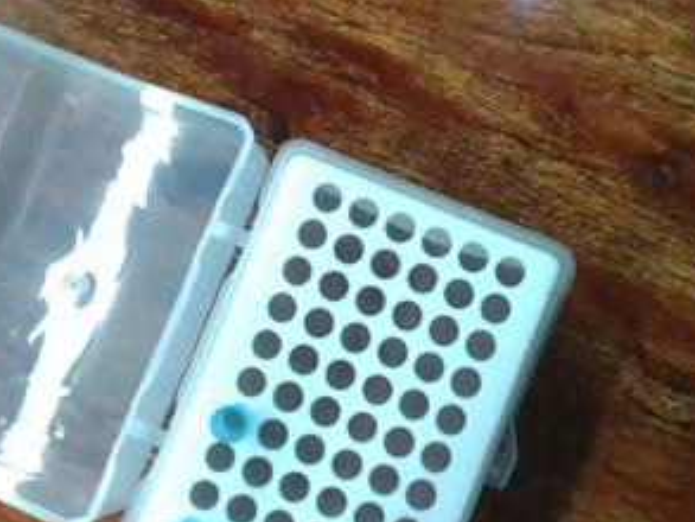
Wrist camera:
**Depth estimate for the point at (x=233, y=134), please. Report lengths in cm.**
34.2 cm

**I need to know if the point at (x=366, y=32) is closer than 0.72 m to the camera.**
yes

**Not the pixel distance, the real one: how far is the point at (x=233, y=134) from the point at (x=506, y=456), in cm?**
13.3 cm

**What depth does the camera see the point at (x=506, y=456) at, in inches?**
13.1 in

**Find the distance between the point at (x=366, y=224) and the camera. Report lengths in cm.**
28.5 cm

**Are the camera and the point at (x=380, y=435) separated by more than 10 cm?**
yes

